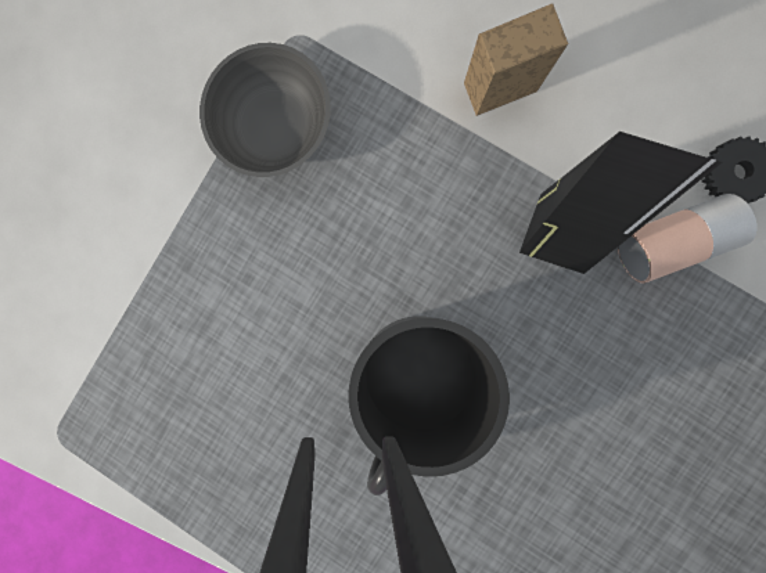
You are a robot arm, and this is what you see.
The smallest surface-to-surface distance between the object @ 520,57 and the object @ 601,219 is 6 centimeters.
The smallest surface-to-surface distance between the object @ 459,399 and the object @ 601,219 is 6 centimeters.
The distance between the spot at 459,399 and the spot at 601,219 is 14 centimeters.
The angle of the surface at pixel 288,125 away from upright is 90 degrees.
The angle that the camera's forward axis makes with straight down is 3 degrees.
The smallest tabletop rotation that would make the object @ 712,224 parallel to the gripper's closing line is 21 degrees.
